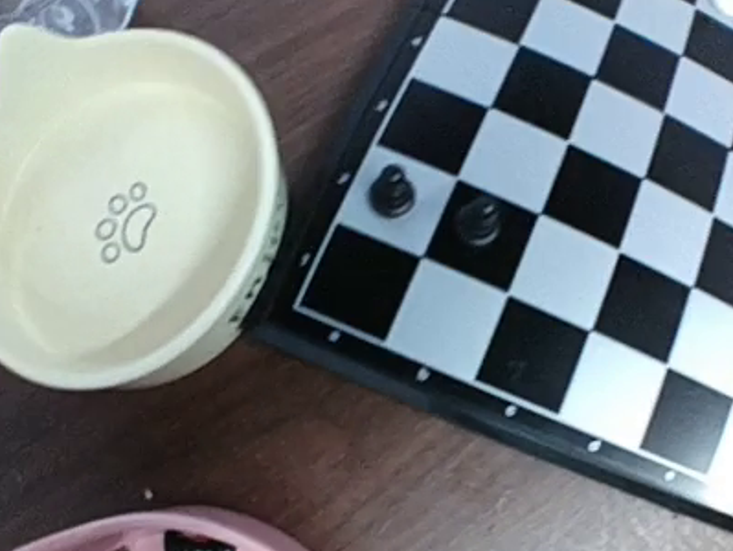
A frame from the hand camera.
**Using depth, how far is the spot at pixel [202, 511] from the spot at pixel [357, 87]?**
16.9 centimetres

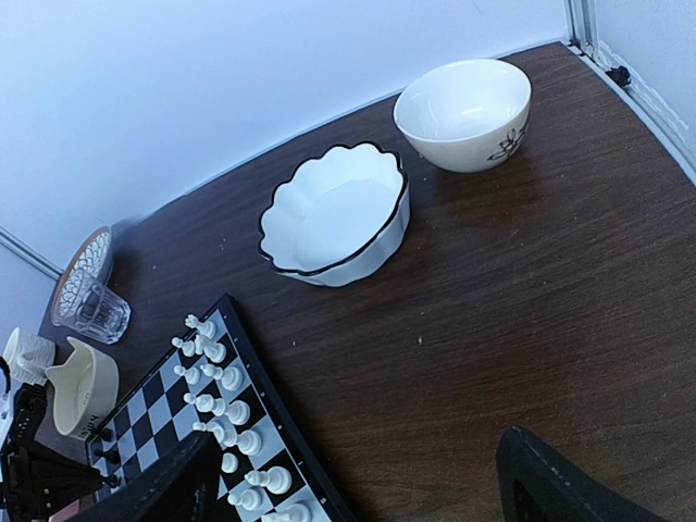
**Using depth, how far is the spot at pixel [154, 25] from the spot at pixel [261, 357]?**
41.7 centimetres

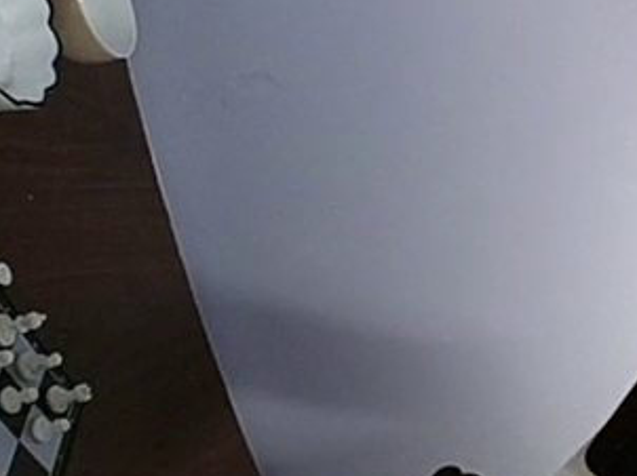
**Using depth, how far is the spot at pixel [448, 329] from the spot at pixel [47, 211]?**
43.6 centimetres

